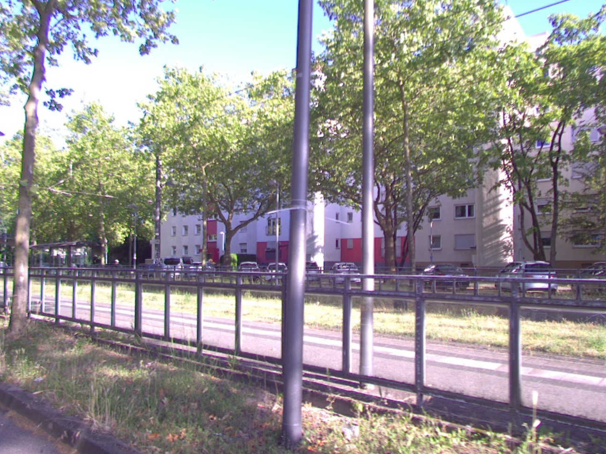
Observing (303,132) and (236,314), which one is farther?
(236,314)

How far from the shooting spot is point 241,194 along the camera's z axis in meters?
43.6

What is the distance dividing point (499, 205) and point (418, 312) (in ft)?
90.0

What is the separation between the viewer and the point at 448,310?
12230 mm

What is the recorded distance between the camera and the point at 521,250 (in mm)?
39290

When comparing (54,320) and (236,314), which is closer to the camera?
(54,320)

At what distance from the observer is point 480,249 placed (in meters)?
37.5

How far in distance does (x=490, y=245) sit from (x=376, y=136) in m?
35.9

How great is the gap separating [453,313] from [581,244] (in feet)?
101

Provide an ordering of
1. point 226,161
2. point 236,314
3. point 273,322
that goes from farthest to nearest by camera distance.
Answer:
point 226,161 → point 236,314 → point 273,322

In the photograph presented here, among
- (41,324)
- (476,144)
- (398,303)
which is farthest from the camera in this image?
(476,144)

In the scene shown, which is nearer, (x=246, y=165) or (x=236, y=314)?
(x=236, y=314)

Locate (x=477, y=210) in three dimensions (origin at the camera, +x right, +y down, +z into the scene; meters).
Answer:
(14.34, -1.30, 37.94)

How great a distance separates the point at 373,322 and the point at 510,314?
364 centimetres

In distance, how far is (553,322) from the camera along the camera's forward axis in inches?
412

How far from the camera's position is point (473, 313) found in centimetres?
877

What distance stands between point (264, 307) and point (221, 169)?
16519 mm

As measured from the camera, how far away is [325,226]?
160ft

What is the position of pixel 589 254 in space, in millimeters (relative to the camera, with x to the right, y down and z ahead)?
(22730, 2113, 36198)

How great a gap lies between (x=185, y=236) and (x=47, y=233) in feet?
58.7

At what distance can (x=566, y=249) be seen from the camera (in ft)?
122

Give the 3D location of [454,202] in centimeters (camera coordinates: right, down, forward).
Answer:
(1410, -222, 4329)

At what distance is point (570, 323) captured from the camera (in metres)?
10.1
